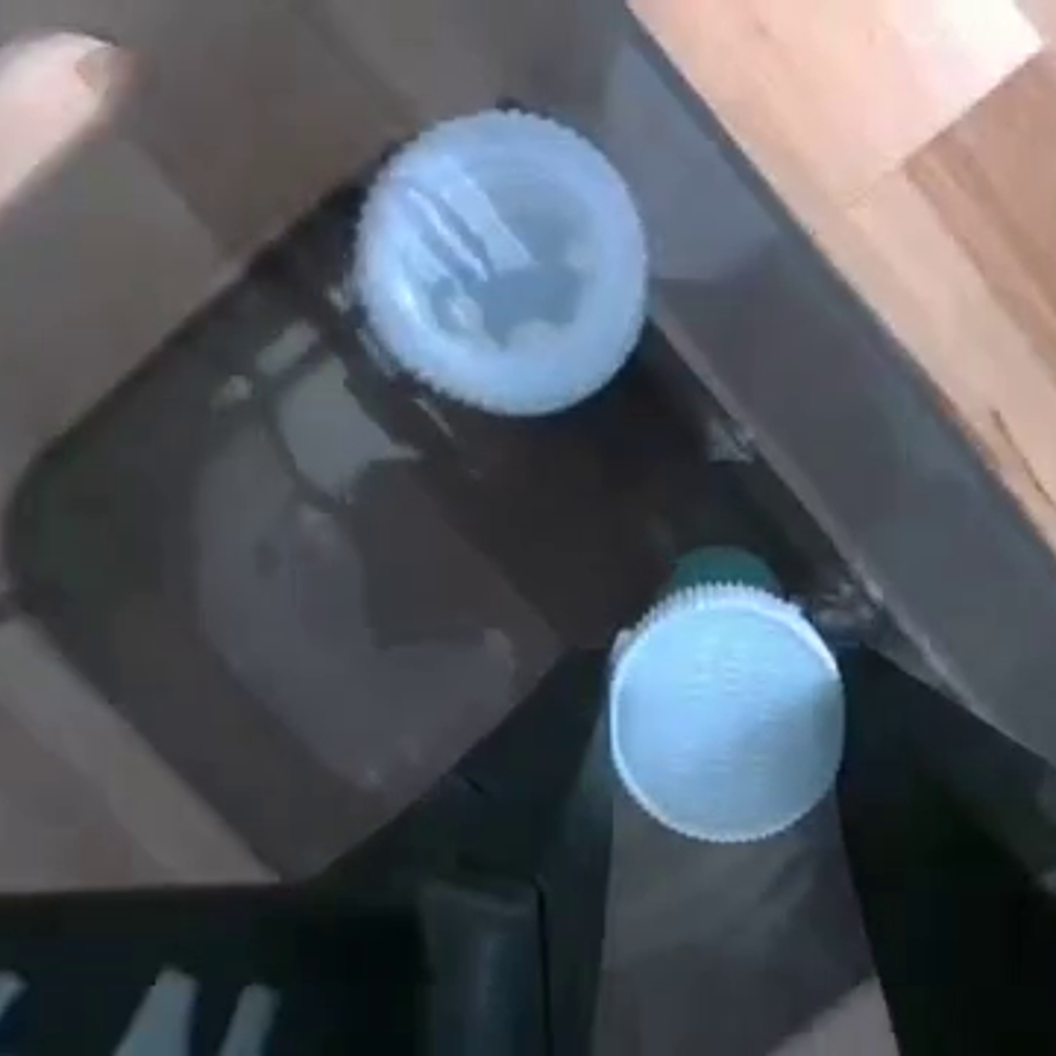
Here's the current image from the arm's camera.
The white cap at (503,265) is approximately 34 millimetres in width.
